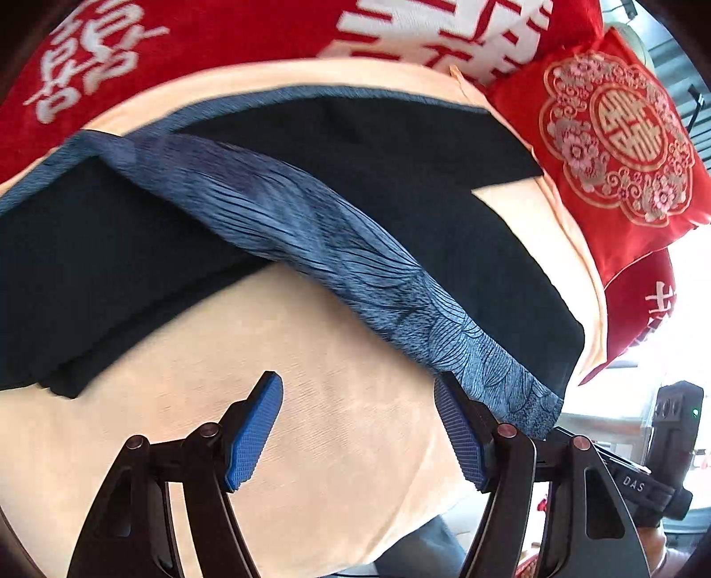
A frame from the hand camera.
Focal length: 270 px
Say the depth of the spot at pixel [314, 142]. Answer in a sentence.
The depth is 19.1 cm.
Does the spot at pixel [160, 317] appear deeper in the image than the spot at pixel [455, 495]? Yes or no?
No.
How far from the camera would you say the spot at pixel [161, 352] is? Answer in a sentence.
It's about 13.6 cm away.
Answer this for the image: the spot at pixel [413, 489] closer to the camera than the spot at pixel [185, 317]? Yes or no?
No.
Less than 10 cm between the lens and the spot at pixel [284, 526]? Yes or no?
No.
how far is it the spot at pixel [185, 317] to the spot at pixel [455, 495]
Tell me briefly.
About 24.8 cm apart.
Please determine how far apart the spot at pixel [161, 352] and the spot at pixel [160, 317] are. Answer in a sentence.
The distance is about 2.2 cm.
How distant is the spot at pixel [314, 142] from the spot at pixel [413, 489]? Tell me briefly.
Roughly 27.8 cm.
